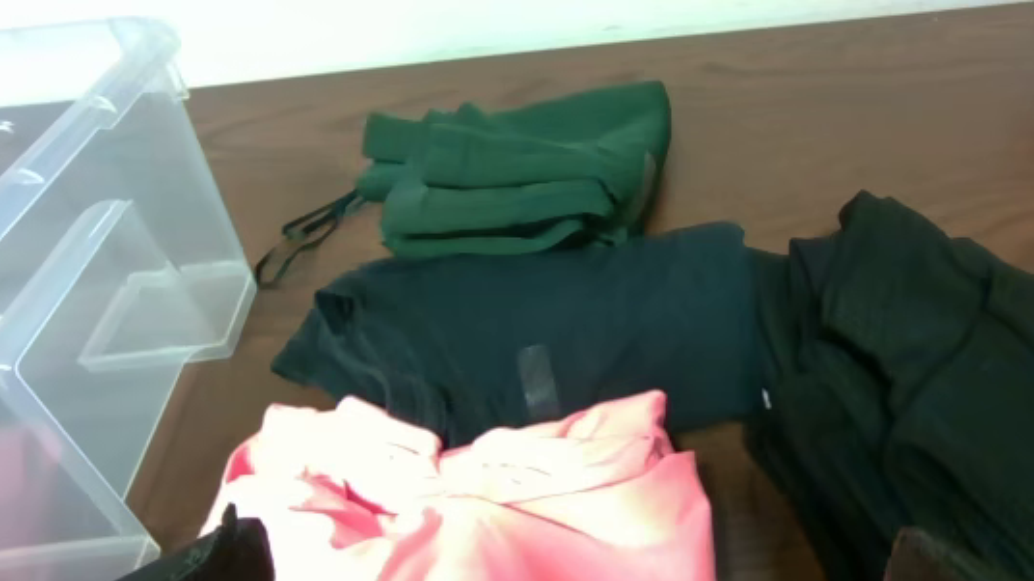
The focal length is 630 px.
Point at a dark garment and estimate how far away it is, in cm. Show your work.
Pixel: (477, 340)
Edges: (279, 372), (753, 321)
Size in pixels = √((753 - 279)² + (372 - 321)²) = 477 px
True size ≈ 21.5 cm
Distance = focal length × true size / size in pixels = 630 × 21.5 / 477 = 28.4 cm
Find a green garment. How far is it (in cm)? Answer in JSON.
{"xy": [529, 180], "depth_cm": 30.0}
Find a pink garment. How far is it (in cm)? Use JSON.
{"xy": [494, 566], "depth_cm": 19.2}
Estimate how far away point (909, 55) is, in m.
0.516
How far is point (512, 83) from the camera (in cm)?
52.0
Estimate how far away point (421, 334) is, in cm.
26.8
